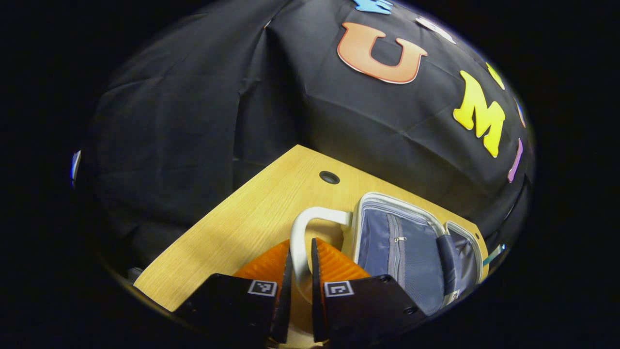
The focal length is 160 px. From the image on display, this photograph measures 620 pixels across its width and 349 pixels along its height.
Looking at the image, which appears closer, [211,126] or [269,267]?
[269,267]

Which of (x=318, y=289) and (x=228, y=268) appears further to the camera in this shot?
(x=228, y=268)

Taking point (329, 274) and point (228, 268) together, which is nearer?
point (329, 274)

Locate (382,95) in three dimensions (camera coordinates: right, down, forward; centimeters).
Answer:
(21.1, -26.4, 34.9)

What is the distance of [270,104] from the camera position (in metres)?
0.421

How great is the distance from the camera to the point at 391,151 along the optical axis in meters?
0.414

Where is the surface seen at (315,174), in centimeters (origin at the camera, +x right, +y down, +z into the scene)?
(1.3, -0.4, 33.1)

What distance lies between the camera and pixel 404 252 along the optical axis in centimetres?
15.1

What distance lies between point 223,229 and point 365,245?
163 mm

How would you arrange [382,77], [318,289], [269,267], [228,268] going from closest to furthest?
[318,289] < [269,267] < [228,268] < [382,77]

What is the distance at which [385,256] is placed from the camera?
143 mm

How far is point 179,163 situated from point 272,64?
1.462 ft

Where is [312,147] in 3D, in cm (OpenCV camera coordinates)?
(1.1, -10.2, 47.4)

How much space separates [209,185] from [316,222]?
1.410 feet

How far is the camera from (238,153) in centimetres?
48.1

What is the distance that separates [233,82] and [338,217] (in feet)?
1.526

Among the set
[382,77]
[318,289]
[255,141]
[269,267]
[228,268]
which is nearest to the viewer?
[318,289]

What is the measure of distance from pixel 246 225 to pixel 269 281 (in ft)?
0.358

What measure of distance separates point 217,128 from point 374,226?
0.468 m

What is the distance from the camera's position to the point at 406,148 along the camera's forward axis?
1.296ft

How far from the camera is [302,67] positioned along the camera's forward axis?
345mm

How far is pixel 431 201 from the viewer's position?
0.441m

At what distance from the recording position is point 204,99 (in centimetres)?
29.5
